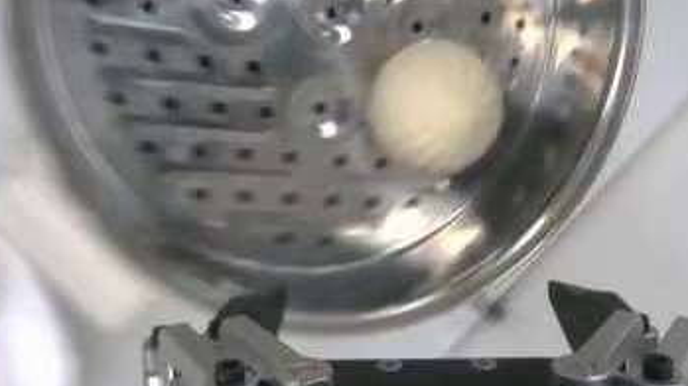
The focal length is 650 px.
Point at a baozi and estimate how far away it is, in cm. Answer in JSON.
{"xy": [436, 103], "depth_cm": 32.5}
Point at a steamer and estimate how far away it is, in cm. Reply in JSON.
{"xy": [113, 32], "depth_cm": 30.8}
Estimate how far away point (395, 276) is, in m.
0.334
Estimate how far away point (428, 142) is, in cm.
32.8
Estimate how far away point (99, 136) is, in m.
0.314
